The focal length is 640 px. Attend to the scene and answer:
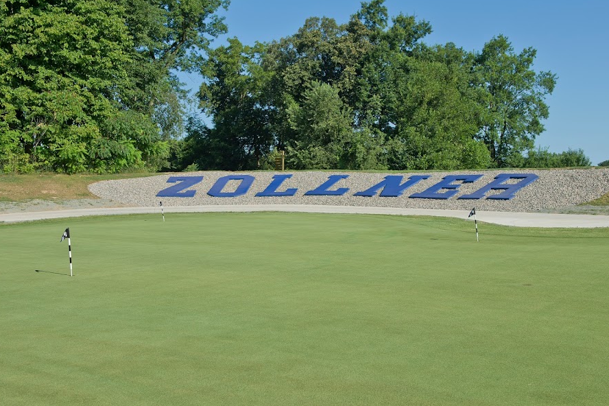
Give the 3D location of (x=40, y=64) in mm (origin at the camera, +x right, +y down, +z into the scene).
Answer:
(-18866, -9893, 45920)

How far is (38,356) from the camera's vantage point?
7244mm

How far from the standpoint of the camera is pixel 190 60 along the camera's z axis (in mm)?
63208

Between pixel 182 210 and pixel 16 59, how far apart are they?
19982 mm

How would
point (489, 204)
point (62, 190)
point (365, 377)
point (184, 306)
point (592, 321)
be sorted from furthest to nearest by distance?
point (62, 190) → point (489, 204) → point (184, 306) → point (592, 321) → point (365, 377)

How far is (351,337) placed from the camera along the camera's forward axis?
783 cm

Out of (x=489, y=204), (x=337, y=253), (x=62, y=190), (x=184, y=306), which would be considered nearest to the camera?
(x=184, y=306)

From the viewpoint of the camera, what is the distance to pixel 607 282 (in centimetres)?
1080

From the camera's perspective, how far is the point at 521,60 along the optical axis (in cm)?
6918

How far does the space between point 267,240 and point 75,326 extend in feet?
32.4

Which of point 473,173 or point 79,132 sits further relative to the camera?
point 79,132

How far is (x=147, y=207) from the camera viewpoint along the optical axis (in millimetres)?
37921

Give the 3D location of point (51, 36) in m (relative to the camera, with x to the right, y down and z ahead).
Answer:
(-17.37, -11.41, 43.98)

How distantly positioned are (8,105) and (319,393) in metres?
44.6

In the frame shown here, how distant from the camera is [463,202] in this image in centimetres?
3381

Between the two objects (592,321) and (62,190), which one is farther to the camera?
(62,190)

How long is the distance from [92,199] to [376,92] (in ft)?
112

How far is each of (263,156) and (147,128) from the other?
22.2 meters

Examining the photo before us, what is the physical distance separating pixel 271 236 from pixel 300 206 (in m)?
16.8

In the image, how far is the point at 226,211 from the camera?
33012 millimetres

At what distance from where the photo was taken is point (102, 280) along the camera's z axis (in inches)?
482

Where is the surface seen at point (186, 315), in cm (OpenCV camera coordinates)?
(-169, 161, 913)
